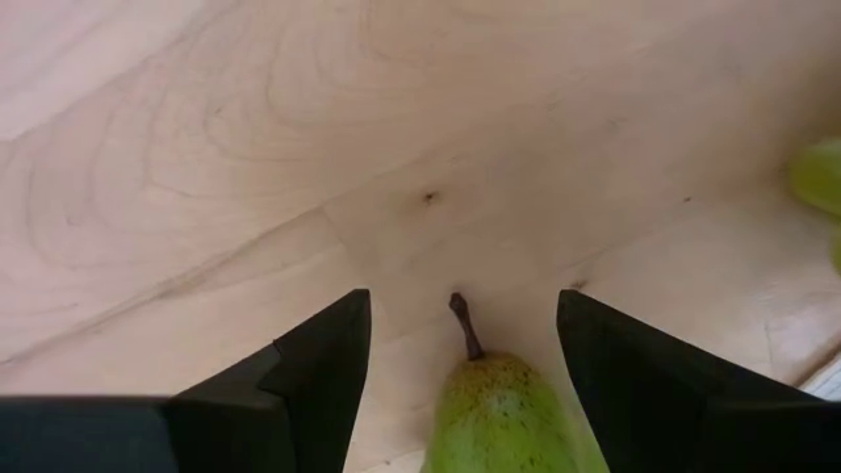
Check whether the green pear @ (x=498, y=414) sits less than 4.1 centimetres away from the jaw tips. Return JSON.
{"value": true}
